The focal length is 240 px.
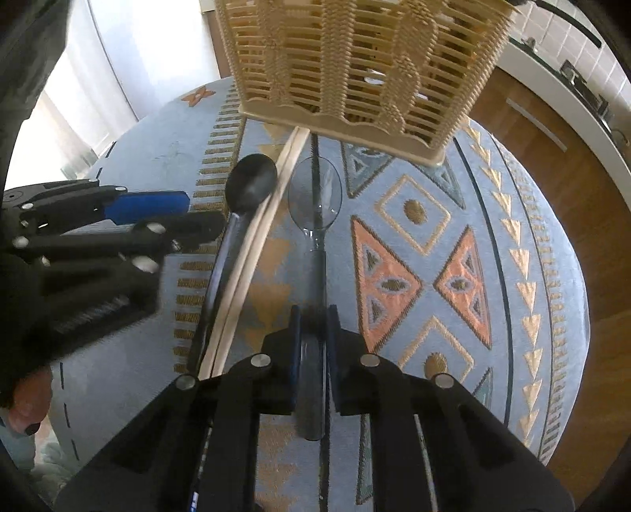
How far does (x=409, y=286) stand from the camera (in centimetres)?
13.7

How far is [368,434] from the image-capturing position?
0.107 metres

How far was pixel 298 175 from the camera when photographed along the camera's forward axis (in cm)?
16.3

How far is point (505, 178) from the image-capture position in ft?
0.555

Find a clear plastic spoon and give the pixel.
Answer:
[316, 201]

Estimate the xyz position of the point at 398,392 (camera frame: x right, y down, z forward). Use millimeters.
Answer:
(25, 41, 61)

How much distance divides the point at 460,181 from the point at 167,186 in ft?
0.774

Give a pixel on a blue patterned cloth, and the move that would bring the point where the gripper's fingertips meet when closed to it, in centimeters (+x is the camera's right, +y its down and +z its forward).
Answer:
(434, 244), offset (7.8, -4.4, 1.7)

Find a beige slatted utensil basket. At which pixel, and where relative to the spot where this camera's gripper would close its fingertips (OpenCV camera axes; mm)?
[355,67], offset (24, -152, -15)

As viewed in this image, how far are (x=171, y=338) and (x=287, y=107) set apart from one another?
0.185 m

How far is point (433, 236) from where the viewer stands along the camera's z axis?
14.8 centimetres

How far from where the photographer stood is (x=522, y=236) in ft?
0.491

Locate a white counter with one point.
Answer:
[552, 90]

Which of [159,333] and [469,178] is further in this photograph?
[469,178]

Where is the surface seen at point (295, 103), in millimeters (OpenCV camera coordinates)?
(-14, -117, 159)

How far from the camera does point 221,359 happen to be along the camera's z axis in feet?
0.394

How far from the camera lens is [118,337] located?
0.122 meters

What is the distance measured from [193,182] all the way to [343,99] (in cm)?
12.5

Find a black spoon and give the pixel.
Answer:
[251, 183]

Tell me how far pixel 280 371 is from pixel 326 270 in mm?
75

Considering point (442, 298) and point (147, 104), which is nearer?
point (442, 298)

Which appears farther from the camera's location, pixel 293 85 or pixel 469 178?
pixel 469 178
